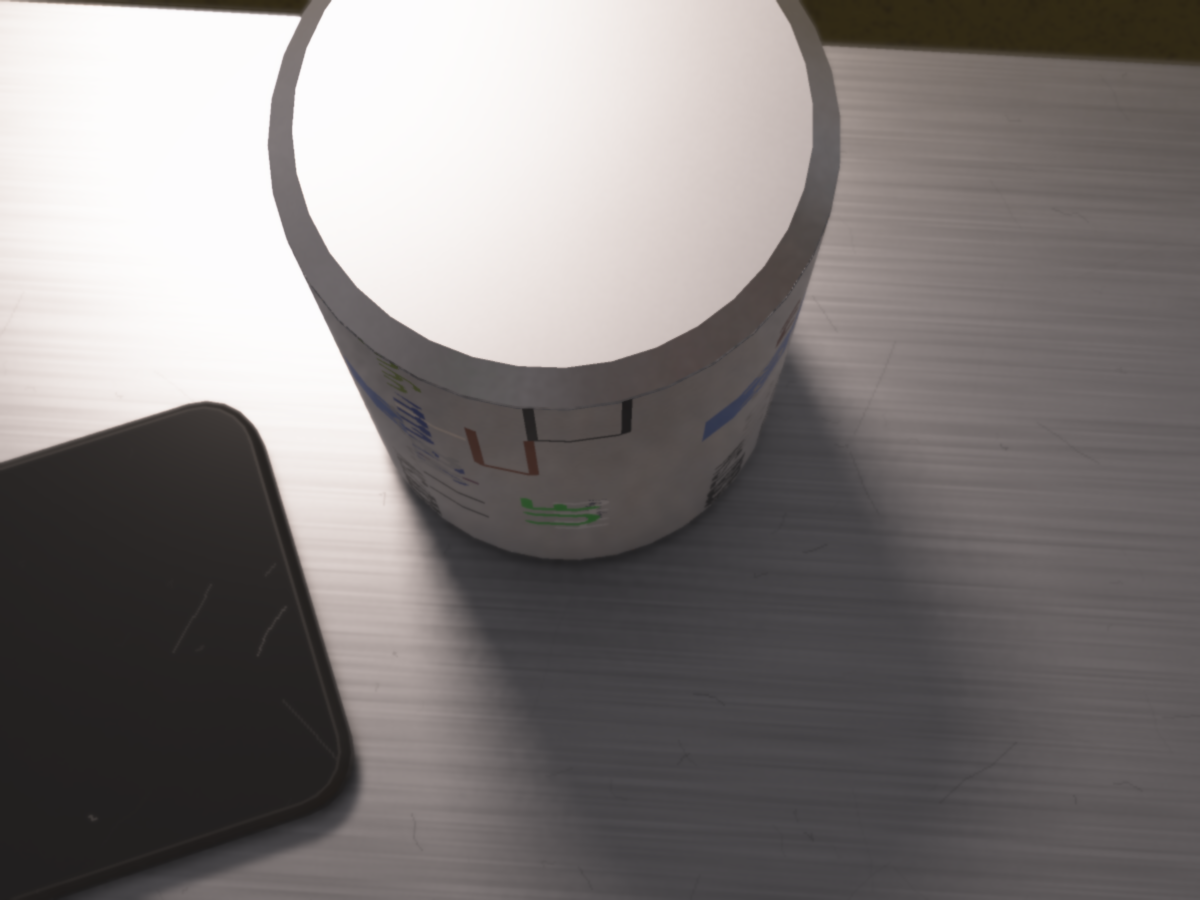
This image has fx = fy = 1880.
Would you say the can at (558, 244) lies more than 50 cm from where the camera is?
Nope
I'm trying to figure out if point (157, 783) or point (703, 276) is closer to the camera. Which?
Of the two, point (157, 783) and point (703, 276), the one nearest the camera is point (703, 276).
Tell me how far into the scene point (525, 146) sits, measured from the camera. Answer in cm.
Point (525, 146) has a depth from the camera of 23.8 cm.
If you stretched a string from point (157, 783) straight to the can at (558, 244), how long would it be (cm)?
The distance from point (157, 783) to the can at (558, 244) is 13.7 cm.
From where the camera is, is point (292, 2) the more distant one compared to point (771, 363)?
Yep
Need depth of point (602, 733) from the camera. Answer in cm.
From the lens, point (602, 733) is about 32.9 cm away.
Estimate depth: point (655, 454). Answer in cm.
The distance between the lens and point (655, 454) is 26.8 cm.
